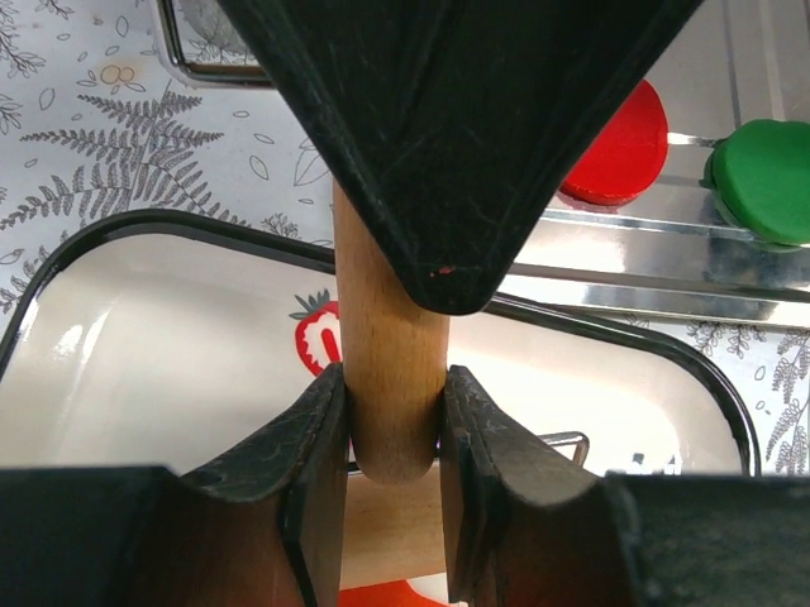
**Vector, fingertips to the wooden roller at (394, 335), camera axes x right, y down, z forward, centimetres.**
(-0.1, -1.3, -4.2)

